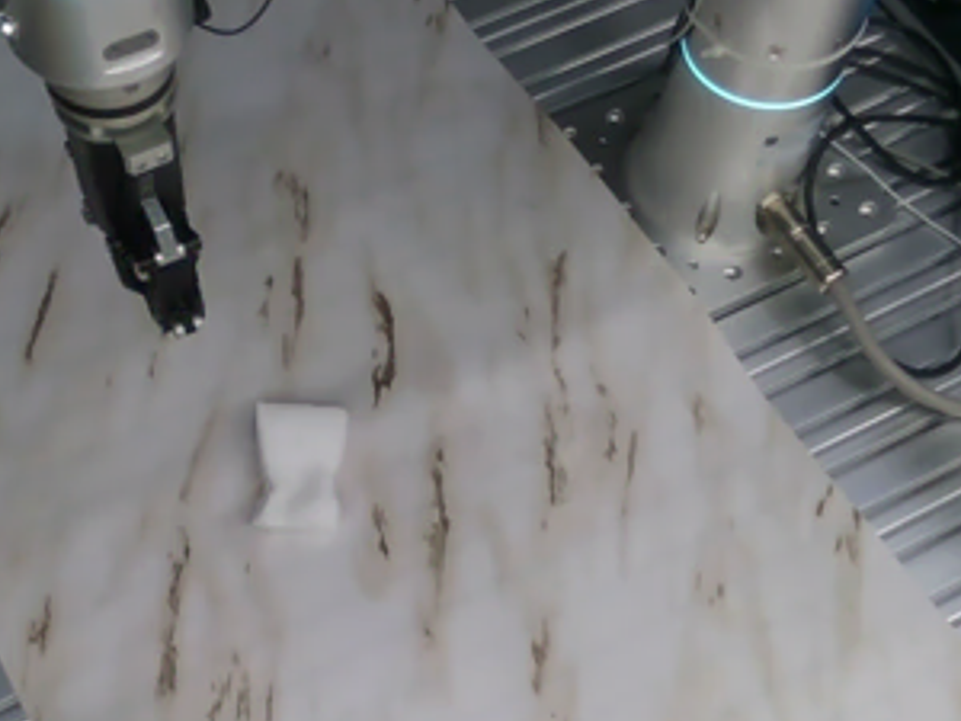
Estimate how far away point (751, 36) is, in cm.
102.9
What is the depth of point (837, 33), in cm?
102.6
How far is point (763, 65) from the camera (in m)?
1.05
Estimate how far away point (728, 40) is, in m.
1.04
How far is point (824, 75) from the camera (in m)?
1.07
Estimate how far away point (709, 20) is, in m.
1.05
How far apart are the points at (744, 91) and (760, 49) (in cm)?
4.3
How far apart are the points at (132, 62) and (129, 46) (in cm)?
1.2
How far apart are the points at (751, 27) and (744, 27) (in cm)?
0.5
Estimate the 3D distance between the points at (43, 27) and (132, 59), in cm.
4.7
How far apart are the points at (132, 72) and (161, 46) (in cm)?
1.9
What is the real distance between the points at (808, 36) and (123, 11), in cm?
52.8
